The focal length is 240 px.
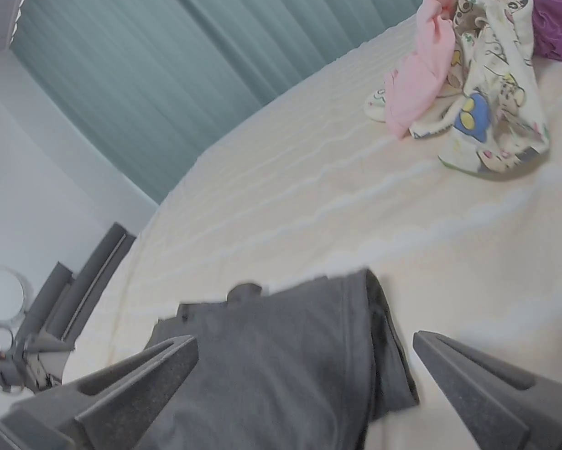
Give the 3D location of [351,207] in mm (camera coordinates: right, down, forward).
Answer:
(70, -17, 228)

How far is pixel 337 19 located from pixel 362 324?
61.67 inches

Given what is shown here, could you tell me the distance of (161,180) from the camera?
2263 millimetres

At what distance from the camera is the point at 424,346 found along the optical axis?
0.076 metres

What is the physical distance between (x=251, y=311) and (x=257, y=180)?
0.993ft

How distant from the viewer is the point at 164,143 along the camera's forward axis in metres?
1.934

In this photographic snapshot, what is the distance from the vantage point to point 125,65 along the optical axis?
4.715 ft

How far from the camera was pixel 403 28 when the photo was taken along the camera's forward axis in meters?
0.653

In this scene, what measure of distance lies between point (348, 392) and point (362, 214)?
15.0cm

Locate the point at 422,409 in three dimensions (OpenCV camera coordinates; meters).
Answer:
(0.071, 0.096, 0.090)

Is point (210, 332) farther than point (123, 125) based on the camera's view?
No

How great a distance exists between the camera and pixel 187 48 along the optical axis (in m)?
1.319

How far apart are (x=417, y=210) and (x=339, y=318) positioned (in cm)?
10.6

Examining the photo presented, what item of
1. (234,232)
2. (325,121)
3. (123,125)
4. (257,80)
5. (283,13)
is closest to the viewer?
(234,232)

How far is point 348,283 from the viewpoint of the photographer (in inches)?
5.99

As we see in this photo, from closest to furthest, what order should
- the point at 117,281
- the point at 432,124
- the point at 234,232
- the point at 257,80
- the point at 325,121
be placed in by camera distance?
1. the point at 432,124
2. the point at 234,232
3. the point at 325,121
4. the point at 117,281
5. the point at 257,80

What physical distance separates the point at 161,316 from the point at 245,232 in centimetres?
20.2

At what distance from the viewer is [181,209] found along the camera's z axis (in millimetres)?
771

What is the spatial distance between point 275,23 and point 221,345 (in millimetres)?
1603

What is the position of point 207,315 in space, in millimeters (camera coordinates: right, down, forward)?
(-78, 95, 237)

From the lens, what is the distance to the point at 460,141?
0.144 metres

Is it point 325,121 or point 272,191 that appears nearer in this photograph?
point 272,191

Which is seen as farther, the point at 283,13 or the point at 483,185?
the point at 283,13
